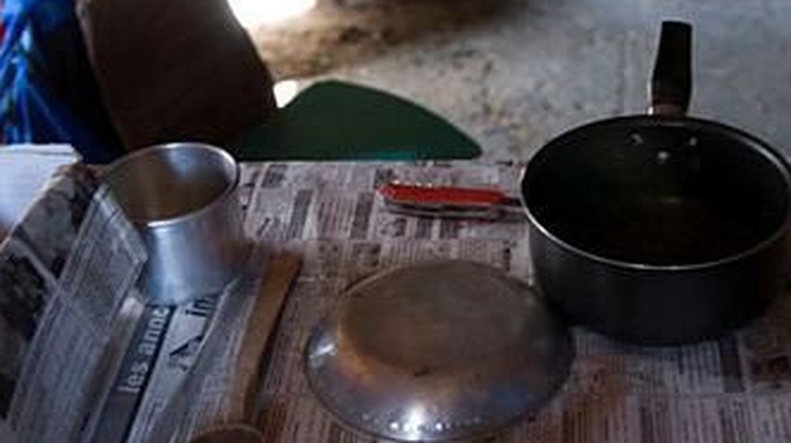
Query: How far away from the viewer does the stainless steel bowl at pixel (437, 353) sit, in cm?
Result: 125.9 centimetres
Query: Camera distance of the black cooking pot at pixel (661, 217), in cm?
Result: 136.1 centimetres
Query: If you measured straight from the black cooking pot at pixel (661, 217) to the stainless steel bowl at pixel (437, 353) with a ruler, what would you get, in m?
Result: 0.199 metres
